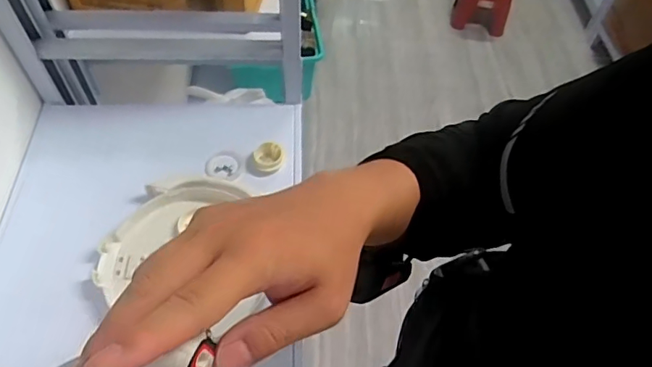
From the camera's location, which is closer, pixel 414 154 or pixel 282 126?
pixel 414 154

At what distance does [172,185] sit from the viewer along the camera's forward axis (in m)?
0.69

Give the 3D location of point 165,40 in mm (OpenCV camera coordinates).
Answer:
(-240, -214, 766)

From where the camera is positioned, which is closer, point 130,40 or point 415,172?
point 415,172

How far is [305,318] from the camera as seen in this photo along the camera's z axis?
25.7 cm

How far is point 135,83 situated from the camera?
147.0 cm

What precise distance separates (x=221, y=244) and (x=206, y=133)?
0.65m

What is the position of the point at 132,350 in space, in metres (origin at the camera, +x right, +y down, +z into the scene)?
(-0.076, 0.066, 0.201)

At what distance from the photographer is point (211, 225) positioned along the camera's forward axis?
0.889ft

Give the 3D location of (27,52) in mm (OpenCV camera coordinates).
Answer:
(-431, -189, 740)

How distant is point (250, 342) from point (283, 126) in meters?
0.61

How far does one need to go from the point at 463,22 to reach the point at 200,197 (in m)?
1.98

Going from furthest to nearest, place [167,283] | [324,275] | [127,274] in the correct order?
1. [127,274]
2. [324,275]
3. [167,283]

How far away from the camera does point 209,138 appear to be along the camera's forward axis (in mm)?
876

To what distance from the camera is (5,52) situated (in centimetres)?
70.5

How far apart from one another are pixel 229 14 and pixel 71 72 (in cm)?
30.4

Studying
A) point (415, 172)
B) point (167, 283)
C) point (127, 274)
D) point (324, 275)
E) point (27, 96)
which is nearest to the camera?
point (167, 283)

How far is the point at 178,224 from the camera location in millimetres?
674

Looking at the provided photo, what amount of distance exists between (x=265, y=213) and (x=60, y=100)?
0.68 metres

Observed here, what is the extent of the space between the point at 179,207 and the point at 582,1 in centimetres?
223.4

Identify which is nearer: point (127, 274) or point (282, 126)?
point (127, 274)

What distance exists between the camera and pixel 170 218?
2.250ft

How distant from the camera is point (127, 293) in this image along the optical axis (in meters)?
0.23
